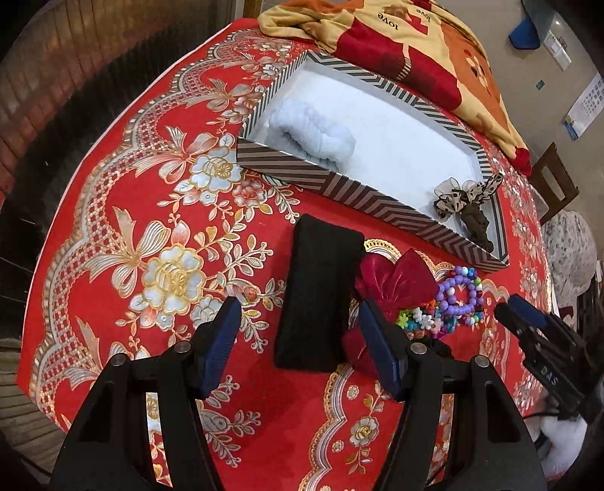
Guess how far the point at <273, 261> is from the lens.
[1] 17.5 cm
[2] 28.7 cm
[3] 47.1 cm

[1] 17.5 cm

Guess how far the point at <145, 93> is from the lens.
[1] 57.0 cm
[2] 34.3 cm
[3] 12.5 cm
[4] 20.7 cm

[4] 20.7 cm

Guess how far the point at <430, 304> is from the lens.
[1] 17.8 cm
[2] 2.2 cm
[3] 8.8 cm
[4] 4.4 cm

[1] 17.8 cm

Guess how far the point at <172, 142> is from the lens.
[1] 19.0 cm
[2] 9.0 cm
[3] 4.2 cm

[1] 19.0 cm

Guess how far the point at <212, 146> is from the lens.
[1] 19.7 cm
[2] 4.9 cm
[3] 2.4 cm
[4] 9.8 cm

[1] 19.7 cm

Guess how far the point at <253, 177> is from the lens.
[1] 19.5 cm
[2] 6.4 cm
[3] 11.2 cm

[1] 19.5 cm

